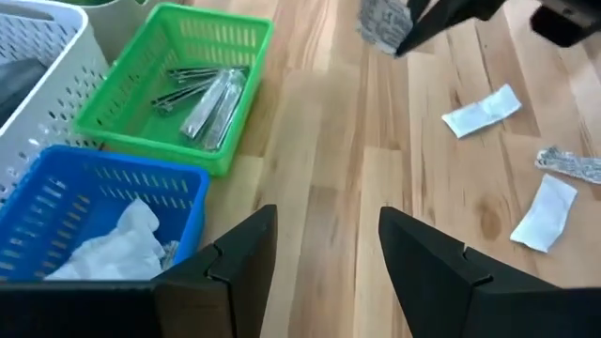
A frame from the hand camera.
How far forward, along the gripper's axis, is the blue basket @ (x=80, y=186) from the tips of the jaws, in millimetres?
Roughly 107 millimetres.
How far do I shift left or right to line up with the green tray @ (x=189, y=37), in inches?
Left 4.9 inches.
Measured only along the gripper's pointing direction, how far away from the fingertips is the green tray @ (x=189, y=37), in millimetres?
Roughly 230 millimetres.
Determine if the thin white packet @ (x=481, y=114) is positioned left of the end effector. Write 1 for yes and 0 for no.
0
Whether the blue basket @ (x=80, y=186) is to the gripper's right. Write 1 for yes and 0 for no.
0
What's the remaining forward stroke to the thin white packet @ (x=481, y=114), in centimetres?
Roughly 21.5 centimetres.
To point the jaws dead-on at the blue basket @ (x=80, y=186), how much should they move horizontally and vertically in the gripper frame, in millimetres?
Left 173 millimetres / down 30 millimetres.
